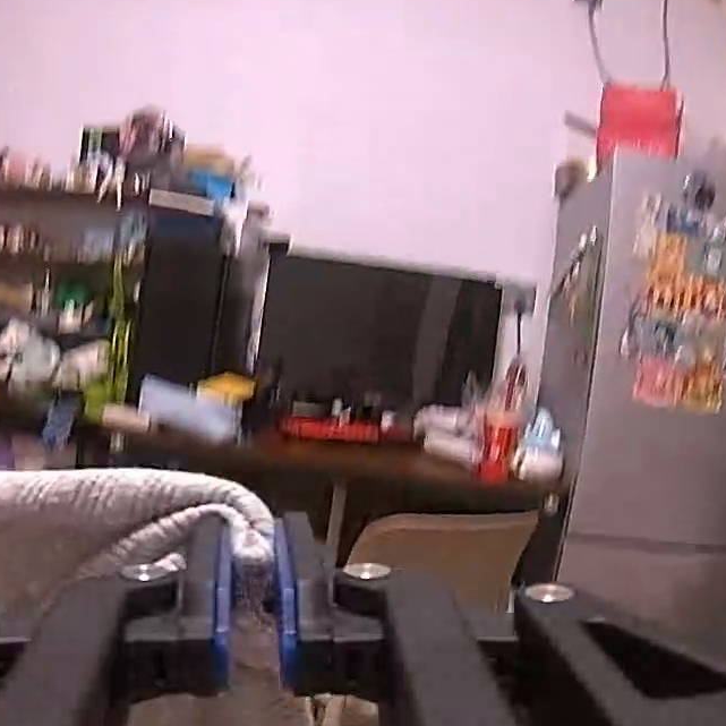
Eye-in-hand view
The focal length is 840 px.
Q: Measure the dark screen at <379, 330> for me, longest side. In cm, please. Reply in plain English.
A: About 64 cm, I think.
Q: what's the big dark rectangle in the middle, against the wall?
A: it's a flat screen, like a tv or monitor, and it looks switched off.
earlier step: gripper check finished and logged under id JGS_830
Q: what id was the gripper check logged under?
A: the gripper check was logged under JGS_830.
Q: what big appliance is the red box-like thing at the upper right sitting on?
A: fridge
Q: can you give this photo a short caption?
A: a gripper's view of a cluttered room with packed shelves, a messy desk and a grey fridge covered in stickers.
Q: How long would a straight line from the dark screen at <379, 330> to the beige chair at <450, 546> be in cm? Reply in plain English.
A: Straight line: 104 cm.
